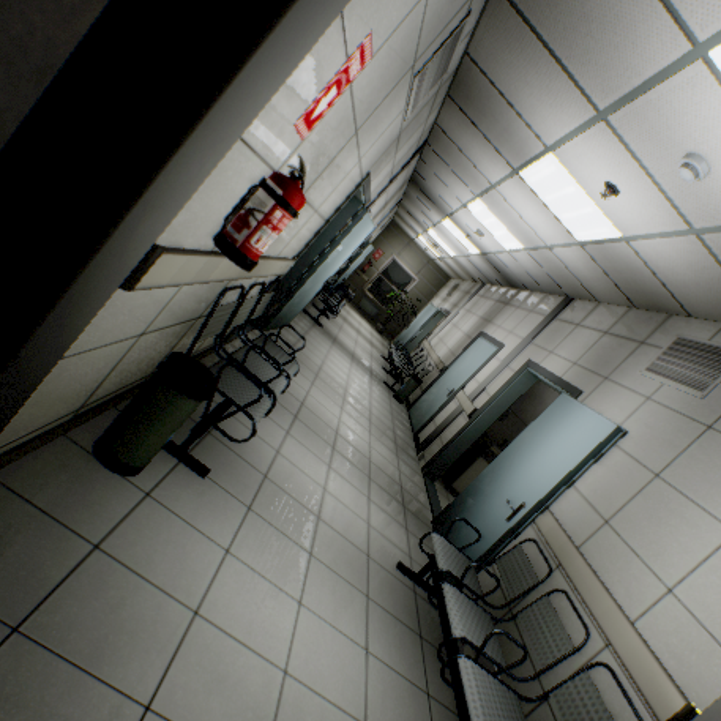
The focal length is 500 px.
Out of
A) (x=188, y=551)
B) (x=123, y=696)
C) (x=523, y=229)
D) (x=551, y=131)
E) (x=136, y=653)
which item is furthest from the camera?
(x=523, y=229)

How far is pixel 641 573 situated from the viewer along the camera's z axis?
283 cm

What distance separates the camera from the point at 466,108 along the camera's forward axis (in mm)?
4954

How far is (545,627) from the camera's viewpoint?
2973mm

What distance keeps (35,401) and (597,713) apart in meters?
2.91

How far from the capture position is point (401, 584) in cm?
378

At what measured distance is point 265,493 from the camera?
3.50 meters

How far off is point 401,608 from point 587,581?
1314 mm

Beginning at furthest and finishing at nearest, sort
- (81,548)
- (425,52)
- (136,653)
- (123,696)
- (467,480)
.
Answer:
(467,480), (425,52), (81,548), (136,653), (123,696)

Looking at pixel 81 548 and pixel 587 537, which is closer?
pixel 81 548

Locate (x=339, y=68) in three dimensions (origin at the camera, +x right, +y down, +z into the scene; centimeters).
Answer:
(-6, -109, 204)

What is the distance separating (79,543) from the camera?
2126mm

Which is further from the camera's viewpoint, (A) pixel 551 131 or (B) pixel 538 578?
(A) pixel 551 131

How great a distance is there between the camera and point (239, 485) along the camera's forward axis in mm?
3341

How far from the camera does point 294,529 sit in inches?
132

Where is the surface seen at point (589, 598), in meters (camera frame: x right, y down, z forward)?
(1.46, 1.53, 2.96)

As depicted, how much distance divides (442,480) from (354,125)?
5746 millimetres

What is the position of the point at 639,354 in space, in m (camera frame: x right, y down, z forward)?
(2.72, -0.06, 4.67)

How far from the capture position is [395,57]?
2580 mm

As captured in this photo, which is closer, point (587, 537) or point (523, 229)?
point (587, 537)

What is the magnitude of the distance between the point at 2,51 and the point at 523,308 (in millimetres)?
8396

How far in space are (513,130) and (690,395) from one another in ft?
8.77

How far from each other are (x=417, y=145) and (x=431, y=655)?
18.9ft
